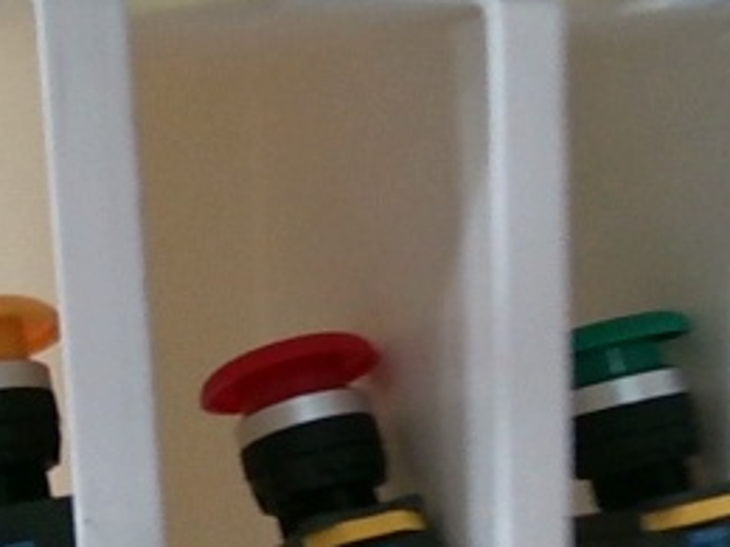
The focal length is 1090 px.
Input: Pixel (515, 21) is how far from the camera? A rough figure will do. Write numbers in words.
Output: One hundred sixty-five millimetres.
Input: Please determine how far apart pixel (515, 21) and pixel (602, 467) are. A rough figure will do. Write numbers in words.
Output: One hundred four millimetres.
Input: Please compare pixel (71, 416) and pixel (602, 467) and say which is nearer to the camera.
Output: Pixel (71, 416).
Input: Camera distance of pixel (108, 273)? A rough figure will do. Write numbers in words.
Output: One hundred thirty-nine millimetres.
Input: Which sits in front relative to the camera, pixel (593, 74) or pixel (262, 136)?
Output: Pixel (593, 74).
